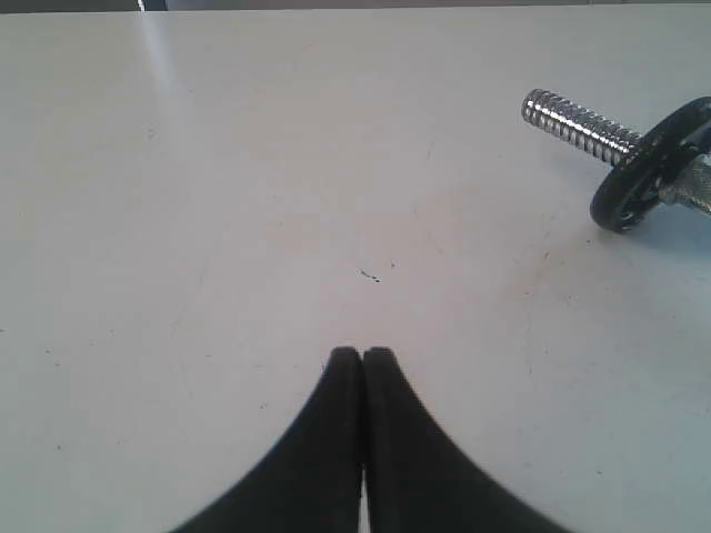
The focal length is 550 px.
Q: How far back from the lens is the spot at (x=649, y=282)? Answer in centimetres.
A: 31.5 cm
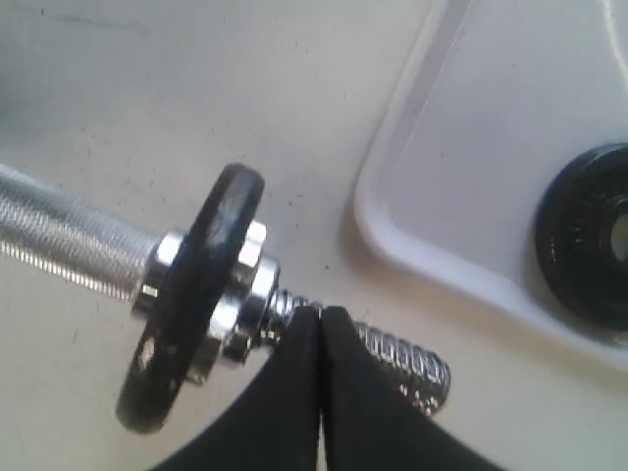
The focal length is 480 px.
Q: How far back from the lens is the spot at (x=377, y=404)? Answer in centimetres.
A: 7.5 cm
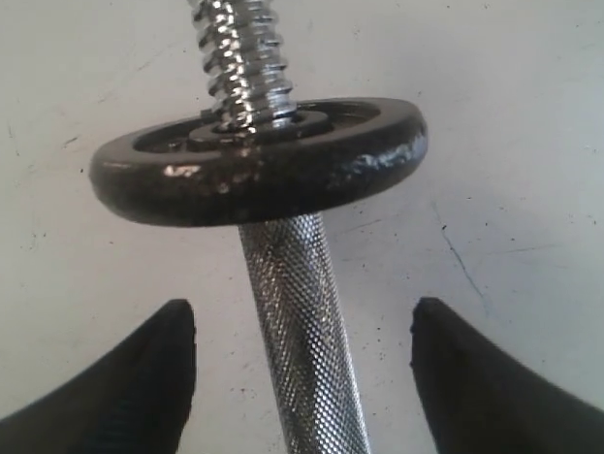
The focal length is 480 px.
Q: How far back from the lens is the spot at (x=180, y=340)? Answer in centimetres.
A: 10.5 cm
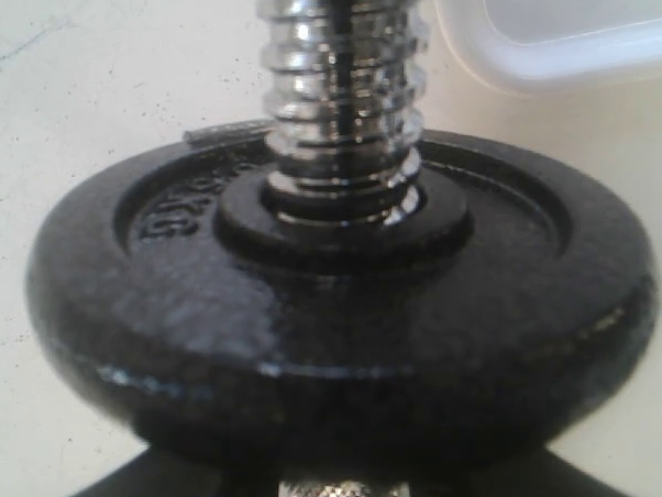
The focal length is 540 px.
Q: How far back from the lens is the spot at (x=83, y=29)? Answer in centimetres.
A: 16.5 cm
